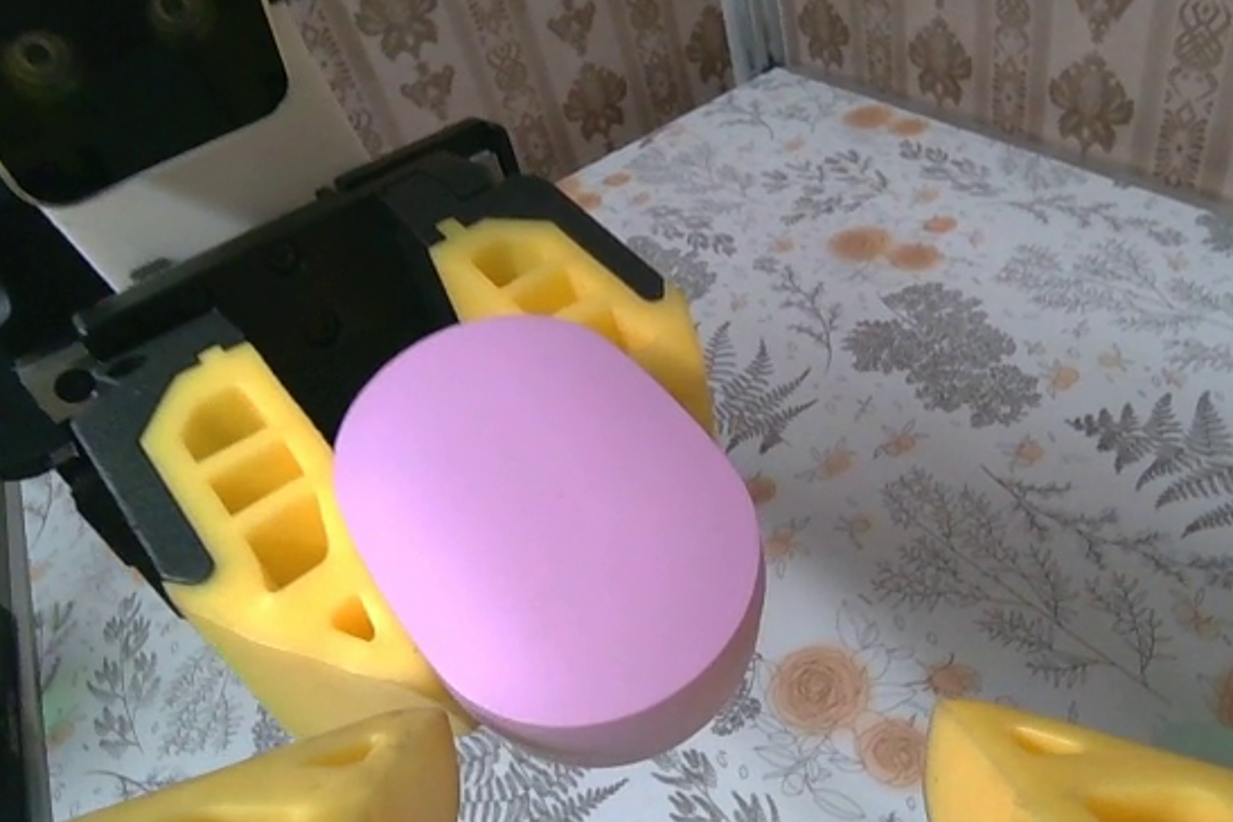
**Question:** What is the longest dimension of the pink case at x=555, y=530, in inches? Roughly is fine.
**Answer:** about 2 inches

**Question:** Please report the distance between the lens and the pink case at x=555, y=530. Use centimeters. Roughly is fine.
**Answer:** about 9 centimeters

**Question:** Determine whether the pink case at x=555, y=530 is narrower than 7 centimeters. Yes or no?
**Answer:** yes

